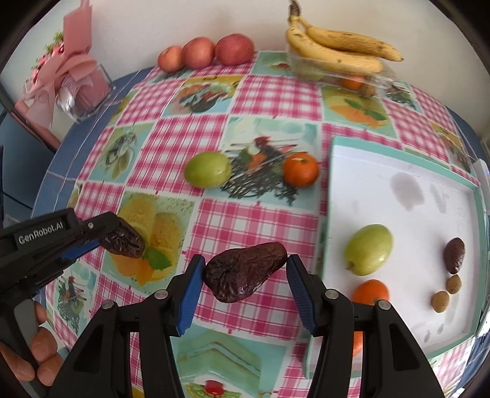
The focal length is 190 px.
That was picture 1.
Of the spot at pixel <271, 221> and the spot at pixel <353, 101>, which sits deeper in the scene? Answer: The spot at pixel <353, 101>
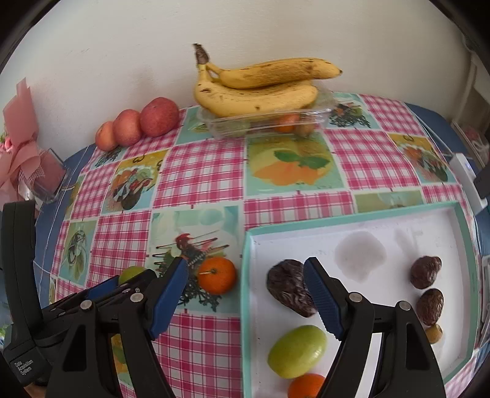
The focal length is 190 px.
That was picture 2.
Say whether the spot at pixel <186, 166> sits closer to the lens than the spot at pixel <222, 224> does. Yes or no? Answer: No
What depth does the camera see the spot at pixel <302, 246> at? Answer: 17.1 cm
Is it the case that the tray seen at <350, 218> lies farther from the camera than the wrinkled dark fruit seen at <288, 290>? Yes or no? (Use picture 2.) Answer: Yes
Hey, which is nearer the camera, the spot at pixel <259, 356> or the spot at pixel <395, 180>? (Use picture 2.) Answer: The spot at pixel <259, 356>
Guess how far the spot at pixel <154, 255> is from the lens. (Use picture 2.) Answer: 19.8 cm
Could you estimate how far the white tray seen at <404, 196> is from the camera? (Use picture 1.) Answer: 15.7 cm
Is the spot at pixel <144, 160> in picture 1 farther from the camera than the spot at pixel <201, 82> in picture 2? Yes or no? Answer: Yes
